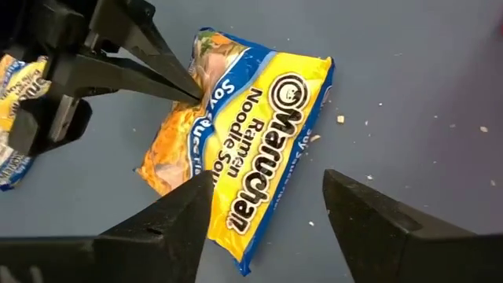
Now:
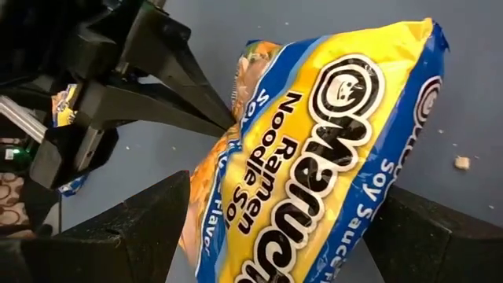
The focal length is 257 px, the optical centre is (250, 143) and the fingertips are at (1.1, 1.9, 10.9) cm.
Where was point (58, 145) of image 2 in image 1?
[34, 113]
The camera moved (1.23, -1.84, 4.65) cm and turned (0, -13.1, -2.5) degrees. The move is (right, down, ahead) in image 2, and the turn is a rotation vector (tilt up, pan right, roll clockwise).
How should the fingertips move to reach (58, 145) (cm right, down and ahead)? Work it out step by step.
Match in image 1: (34, 113)
Lens distortion: small
With the camera's turn undone = (34, 113) rotated by (0, 13.1, 2.5) degrees = (121, 110)
Parallax in x = 121 − 58 = 63 px
Pixels from centre = 121 − 250 = -129 px
Depth = (focal length × move right − pixels from centre × move ahead) / parallax = (257 × 1.23 − (-129) × 4.65) / 63 = (316.11 − (-599.85)) / 63 = 915.96 / 63 = 14.5 cm
Right of the camera ≈ -11.0 cm
Down from the camera ≈ 0.1 cm
From the fingertips = (right, down, depth) − fingertips = (-11.0, 0.1, 14.5) − (1.1, 1.9, 10.9) = (-12.1, -1.8, 3.6) cm
Would closing now pinch that exact spot? no
